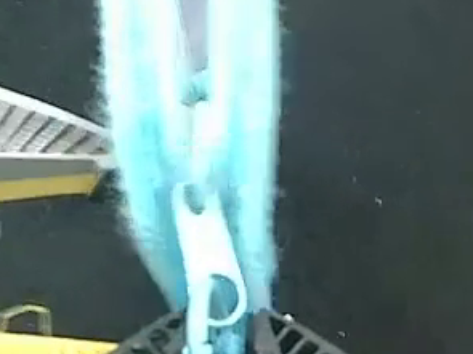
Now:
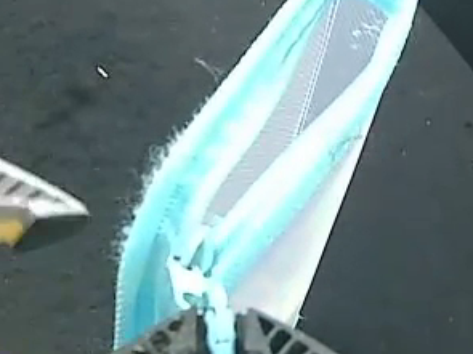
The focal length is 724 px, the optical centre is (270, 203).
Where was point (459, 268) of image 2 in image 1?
[436, 67]
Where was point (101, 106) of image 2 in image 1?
out of view
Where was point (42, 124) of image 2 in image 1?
out of view
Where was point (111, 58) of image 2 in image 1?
out of view
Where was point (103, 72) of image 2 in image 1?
out of view
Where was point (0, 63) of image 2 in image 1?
out of view
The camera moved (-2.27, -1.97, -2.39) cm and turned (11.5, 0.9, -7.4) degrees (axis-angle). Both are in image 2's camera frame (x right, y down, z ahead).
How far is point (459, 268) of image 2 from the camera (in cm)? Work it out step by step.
Same point in image 1: (436, 67)
Lens distortion: small
With the camera's turn undone = (436, 67) rotated by (-11.5, -0.9, 7.4) degrees = (428, 235)
Parallax in y = 235 - 268 = -33 px
Pixels from centre = 235 - 203 = 32 px
Depth = (focal length * move down - pixels from centre * move ahead) / parallax = (724 * (-1.97) - 32 * (-2.39)) / (-33) = (-1426.28 - (-76.48)) / (-33) = -1349.8 / (-33) = 40.9 cm
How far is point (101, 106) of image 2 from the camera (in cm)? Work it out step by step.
Same point in image 1: out of view, so can't triangulate
Estimated depth ~ 39.0 cm
